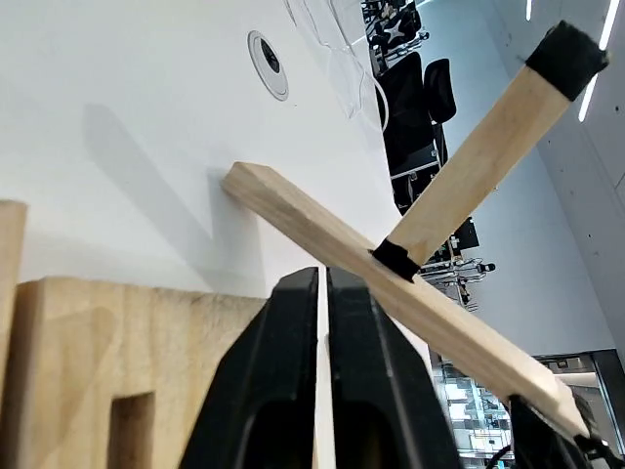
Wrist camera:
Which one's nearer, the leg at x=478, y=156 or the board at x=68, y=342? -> The board.
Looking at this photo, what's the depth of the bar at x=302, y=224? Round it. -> 17 cm.
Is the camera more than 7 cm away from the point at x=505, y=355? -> Yep.
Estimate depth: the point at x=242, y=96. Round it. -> 23 cm.
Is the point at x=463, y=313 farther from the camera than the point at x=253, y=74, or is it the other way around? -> The point at x=253, y=74.
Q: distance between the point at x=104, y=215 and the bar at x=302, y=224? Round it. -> 9 cm.
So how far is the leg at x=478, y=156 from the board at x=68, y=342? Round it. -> 18 cm.
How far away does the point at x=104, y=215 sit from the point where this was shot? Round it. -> 12 cm.
